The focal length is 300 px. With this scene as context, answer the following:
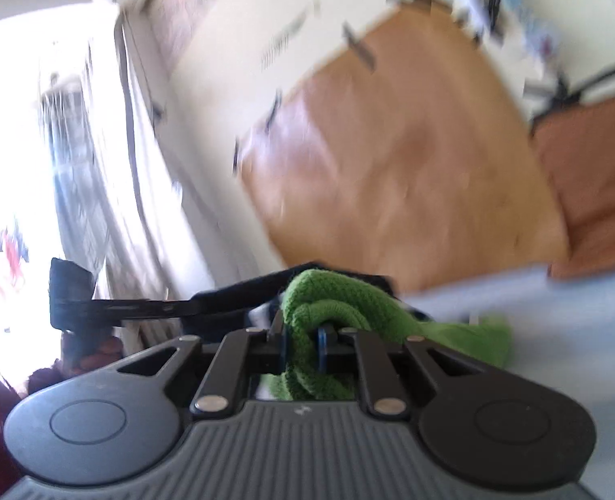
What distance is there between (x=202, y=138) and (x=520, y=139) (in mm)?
1191

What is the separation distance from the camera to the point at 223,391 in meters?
0.061

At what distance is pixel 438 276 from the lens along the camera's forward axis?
710 mm

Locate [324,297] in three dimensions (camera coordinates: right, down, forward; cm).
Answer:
(0.7, 1.9, 12.2)

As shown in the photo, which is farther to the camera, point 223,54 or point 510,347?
point 223,54

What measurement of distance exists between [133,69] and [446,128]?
1502 millimetres

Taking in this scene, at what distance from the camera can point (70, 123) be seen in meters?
1.681

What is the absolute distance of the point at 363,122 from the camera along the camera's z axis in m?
0.722

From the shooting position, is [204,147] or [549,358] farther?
[204,147]

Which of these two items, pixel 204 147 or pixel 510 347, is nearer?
pixel 510 347

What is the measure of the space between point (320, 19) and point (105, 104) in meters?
1.532

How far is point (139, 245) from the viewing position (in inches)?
62.90

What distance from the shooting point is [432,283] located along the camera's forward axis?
0.725 metres

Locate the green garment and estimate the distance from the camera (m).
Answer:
(331, 305), 0.118 m

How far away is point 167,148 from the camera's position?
4.099 feet

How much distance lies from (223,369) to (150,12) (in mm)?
2005

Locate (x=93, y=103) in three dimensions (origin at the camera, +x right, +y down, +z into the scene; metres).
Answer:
(-1.492, -1.031, 1.546)

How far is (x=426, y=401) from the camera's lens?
0.064m
